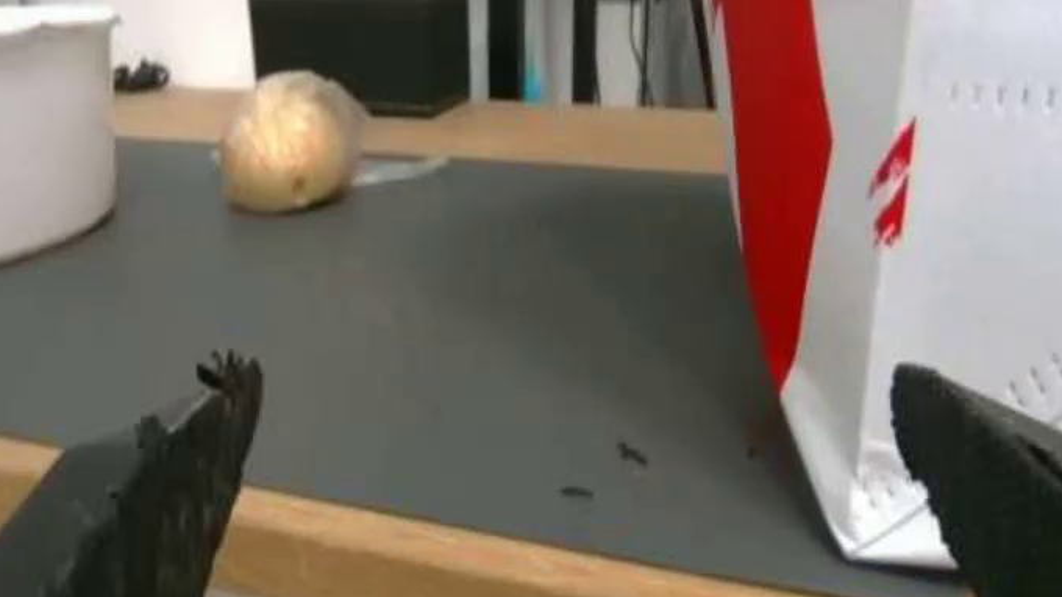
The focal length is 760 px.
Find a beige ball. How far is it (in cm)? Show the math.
Position in the image: (288, 138)
Opposite edges: (220, 141), (363, 141)
Size in the image = 363 - 220 = 143 px
True size ≈ 9.2 cm
Distance = focal length * true size / size in the image = 760 * 9.2 / 143 = 48.9 cm
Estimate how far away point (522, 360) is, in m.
0.336
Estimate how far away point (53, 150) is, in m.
0.421
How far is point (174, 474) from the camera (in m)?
0.097
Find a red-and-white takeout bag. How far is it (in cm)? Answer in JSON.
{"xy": [1014, 171], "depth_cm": 19.2}
